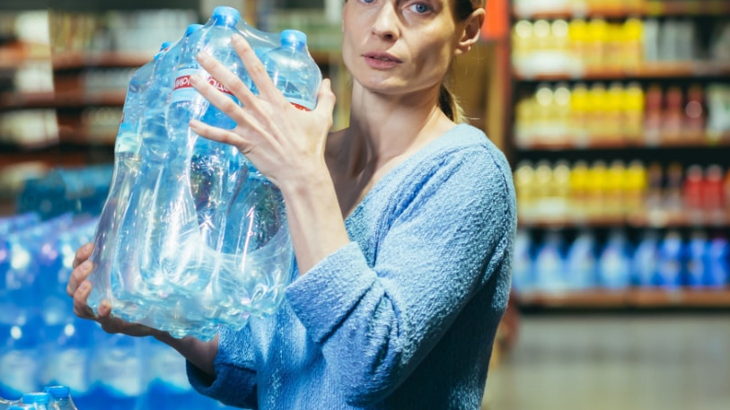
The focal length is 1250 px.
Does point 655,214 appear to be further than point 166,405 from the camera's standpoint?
Yes

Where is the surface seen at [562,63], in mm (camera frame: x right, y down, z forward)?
(1444, -1037, 9143)

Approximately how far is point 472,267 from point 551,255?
7.72 meters

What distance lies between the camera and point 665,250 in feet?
30.1

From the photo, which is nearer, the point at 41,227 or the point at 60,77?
the point at 41,227

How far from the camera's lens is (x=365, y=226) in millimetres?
1614

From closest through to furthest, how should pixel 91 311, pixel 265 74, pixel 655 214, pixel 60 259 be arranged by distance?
1. pixel 265 74
2. pixel 91 311
3. pixel 60 259
4. pixel 655 214

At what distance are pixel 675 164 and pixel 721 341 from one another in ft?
5.84

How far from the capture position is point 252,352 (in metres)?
1.85

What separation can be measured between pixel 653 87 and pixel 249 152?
27.3 feet

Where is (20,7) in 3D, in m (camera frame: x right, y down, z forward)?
(-2.55, -1.46, 9.28)

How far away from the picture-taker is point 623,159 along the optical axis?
975 centimetres

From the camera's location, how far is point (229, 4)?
4960mm

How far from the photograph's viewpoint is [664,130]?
9216mm

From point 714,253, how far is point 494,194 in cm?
799

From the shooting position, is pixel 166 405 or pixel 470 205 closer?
pixel 470 205

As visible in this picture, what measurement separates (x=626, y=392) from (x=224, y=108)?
568cm

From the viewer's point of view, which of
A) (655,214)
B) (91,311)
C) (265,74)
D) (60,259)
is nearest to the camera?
(265,74)

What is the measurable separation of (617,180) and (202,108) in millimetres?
7764

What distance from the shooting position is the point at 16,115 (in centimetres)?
961

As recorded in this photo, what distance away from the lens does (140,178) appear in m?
1.93

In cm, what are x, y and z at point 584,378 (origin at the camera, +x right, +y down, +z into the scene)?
(125, 99, 716)

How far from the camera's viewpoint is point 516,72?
9155 millimetres
